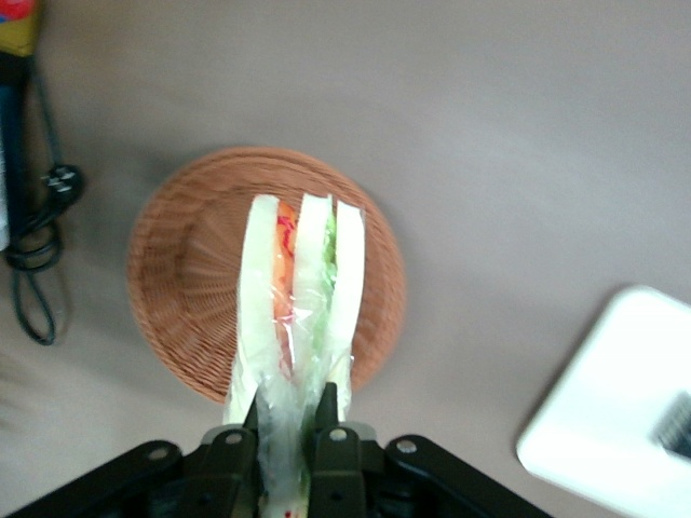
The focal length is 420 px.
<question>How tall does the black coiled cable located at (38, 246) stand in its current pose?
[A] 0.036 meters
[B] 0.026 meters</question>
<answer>B</answer>
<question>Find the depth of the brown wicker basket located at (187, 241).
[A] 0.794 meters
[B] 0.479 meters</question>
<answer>B</answer>
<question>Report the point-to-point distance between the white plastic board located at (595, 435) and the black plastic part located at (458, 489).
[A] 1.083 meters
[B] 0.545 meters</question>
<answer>B</answer>
